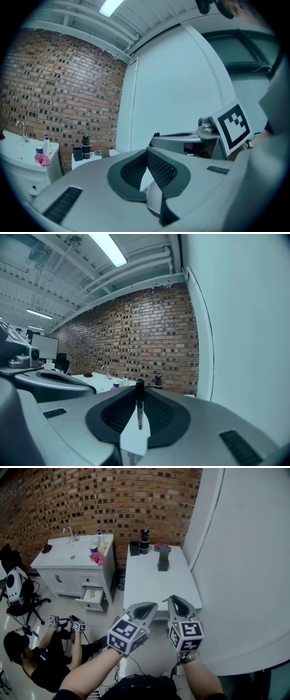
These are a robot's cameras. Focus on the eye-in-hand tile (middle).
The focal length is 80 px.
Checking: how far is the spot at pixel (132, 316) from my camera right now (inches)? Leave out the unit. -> 52.8
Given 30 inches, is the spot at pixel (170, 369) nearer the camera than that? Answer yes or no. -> no
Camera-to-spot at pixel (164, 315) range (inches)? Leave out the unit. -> 45.6
